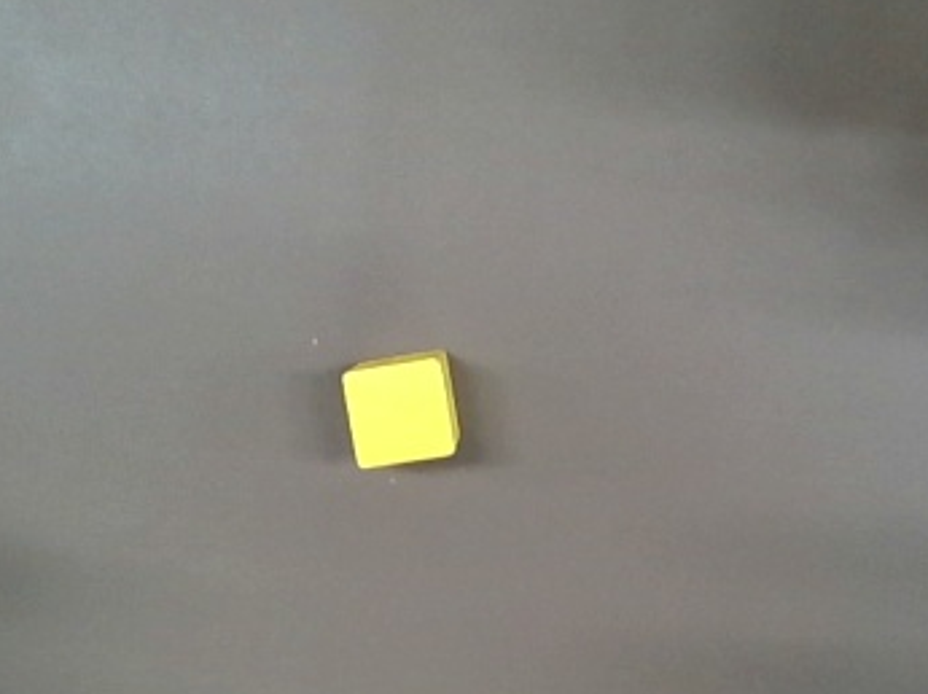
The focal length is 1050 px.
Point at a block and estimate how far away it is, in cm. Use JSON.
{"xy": [402, 410], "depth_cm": 51.2}
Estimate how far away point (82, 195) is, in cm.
54.7
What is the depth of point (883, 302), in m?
0.55
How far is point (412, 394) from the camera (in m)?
0.51
